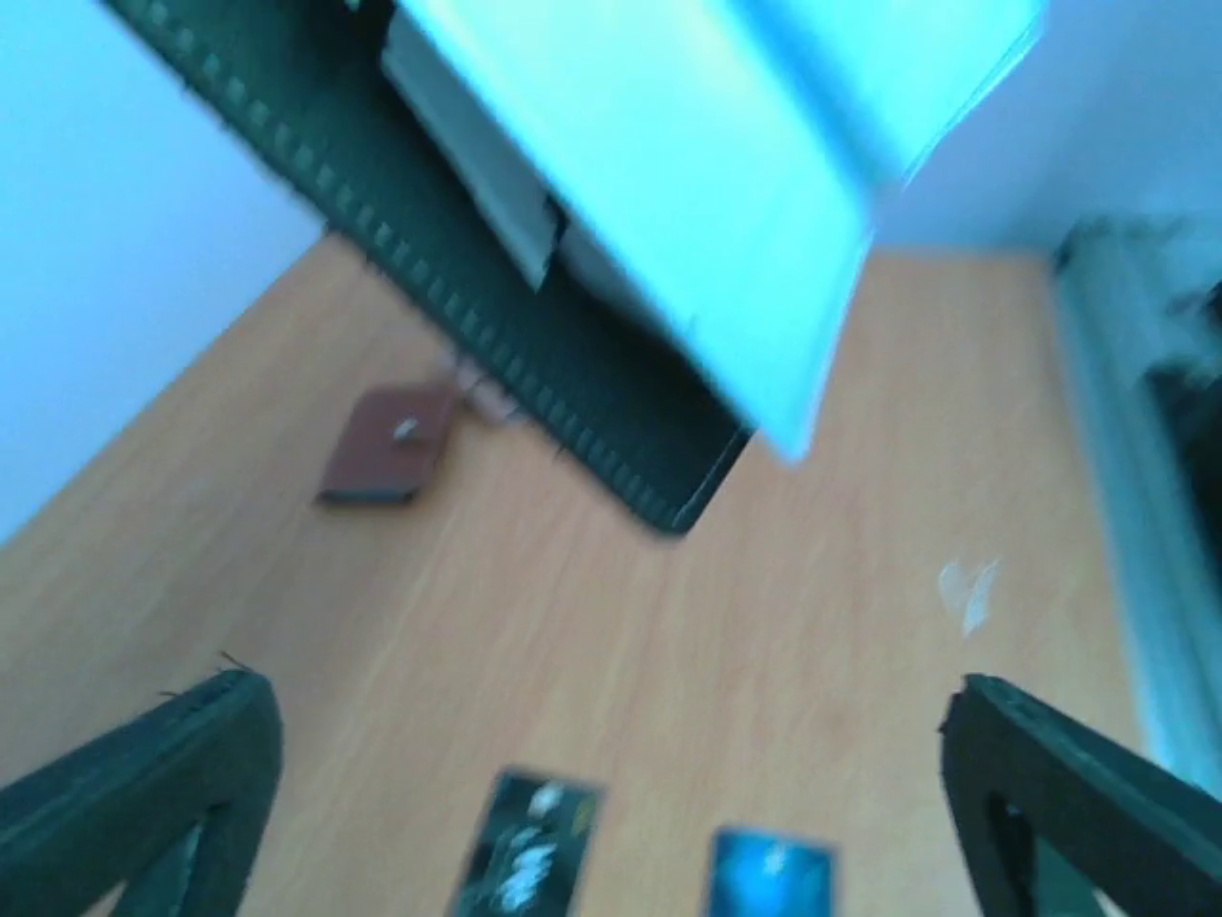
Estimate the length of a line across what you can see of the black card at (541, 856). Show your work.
Actual span: about 5.0 cm
Endpoints: (476, 838), (578, 867)
Span in the image = sqrt((578 - 476)^2 + (867 - 838)^2) = 106 px
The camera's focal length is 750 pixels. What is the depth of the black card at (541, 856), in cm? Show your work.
Distance from the camera = focal length * actual span / span in the image = 750 * 5.0 / 106 = 35.4 cm
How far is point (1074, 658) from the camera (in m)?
0.379
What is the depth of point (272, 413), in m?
0.591
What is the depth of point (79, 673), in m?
0.435
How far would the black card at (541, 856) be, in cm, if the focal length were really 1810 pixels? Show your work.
Distance from the camera = focal length * actual span / span in the image = 1810 * 5.0 / 106 = 85.4 cm
